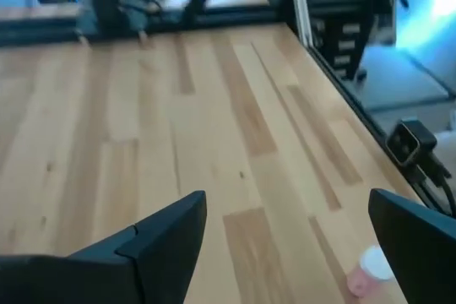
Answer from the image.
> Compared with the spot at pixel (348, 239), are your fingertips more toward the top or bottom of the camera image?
top
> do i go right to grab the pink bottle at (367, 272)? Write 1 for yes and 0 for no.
1
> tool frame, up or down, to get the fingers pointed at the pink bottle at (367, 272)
down
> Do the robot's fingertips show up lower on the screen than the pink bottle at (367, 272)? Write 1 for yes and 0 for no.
0
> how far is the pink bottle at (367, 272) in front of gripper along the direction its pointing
7.1 cm
